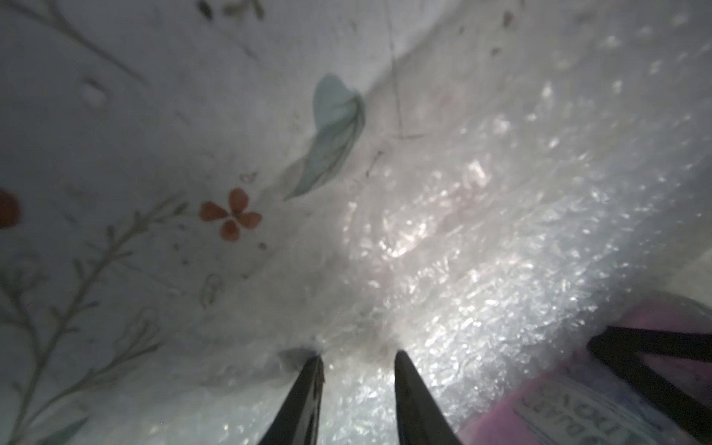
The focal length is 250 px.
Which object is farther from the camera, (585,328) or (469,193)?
(585,328)

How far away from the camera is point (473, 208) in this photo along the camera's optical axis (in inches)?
3.20

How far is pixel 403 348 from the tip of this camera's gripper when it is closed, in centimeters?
2.1

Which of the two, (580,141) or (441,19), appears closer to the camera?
(441,19)

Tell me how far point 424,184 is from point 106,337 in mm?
91

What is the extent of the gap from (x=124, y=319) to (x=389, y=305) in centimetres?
7.4

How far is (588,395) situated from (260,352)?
5.86 inches

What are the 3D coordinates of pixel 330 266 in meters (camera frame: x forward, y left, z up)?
(0.073, 0.007, -0.012)

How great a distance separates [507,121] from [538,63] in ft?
0.05

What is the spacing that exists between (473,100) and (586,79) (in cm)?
3.9

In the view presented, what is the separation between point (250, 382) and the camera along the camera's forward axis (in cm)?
8.5

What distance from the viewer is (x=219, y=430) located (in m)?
0.09

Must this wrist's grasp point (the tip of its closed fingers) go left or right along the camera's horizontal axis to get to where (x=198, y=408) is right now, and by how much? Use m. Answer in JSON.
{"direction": "left", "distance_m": 0.053}

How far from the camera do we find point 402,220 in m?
0.07

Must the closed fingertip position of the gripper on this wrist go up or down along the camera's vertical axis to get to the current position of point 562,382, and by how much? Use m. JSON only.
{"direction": "down", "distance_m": 0.026}

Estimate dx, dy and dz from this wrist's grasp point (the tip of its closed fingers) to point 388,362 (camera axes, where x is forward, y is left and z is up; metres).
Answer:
(0.009, -0.014, -0.004)

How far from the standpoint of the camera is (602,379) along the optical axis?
118 mm

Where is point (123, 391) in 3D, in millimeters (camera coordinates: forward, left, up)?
(72, 67, -46)

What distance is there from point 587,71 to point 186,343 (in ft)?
0.45

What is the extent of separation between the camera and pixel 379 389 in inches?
4.43

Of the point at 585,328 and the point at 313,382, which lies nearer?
the point at 313,382

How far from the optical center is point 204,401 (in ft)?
0.27

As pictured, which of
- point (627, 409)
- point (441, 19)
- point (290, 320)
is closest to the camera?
point (441, 19)

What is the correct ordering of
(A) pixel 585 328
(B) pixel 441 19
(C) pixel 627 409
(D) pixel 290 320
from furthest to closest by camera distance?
(A) pixel 585 328 → (C) pixel 627 409 → (D) pixel 290 320 → (B) pixel 441 19

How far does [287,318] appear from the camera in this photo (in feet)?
0.25

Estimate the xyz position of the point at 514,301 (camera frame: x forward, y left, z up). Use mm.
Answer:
(113, -72, -34)

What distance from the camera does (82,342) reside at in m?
0.06
